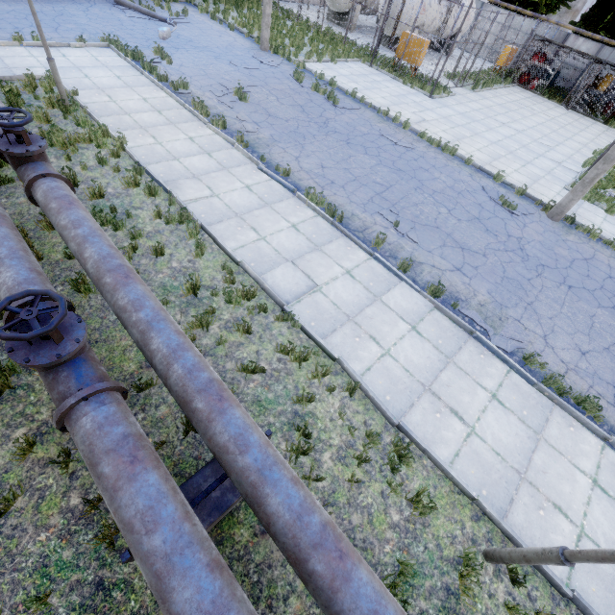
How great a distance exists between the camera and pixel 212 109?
11.5m

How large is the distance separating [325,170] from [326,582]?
1038 centimetres

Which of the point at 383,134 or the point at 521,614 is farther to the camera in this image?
the point at 383,134

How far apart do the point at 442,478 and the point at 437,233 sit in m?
6.94

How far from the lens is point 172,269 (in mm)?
6395

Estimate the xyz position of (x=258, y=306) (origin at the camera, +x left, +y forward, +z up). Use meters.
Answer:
(0.99, 6.14, 0.03)

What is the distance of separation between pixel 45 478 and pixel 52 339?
1.90m

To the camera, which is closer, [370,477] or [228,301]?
[370,477]

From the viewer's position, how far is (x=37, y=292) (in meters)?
3.30

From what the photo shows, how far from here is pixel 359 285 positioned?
7.24 meters

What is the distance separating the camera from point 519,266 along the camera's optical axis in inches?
360

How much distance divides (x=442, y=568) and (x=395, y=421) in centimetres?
194

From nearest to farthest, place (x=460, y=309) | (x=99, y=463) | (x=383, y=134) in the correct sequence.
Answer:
(x=99, y=463) < (x=460, y=309) < (x=383, y=134)

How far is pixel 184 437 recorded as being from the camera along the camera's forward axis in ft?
14.6

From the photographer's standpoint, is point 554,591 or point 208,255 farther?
point 208,255

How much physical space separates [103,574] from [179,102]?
1320 cm

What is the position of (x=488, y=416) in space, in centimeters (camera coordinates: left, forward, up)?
(-340, 577, -205)

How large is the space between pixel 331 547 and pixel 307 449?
5.09ft

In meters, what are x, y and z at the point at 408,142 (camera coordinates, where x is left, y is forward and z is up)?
(-4.42, 13.41, 7.18)

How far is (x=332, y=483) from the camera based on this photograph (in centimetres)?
453

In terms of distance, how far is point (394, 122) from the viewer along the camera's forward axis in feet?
47.9

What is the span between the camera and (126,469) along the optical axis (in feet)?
10.0

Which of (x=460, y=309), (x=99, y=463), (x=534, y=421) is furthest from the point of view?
(x=460, y=309)
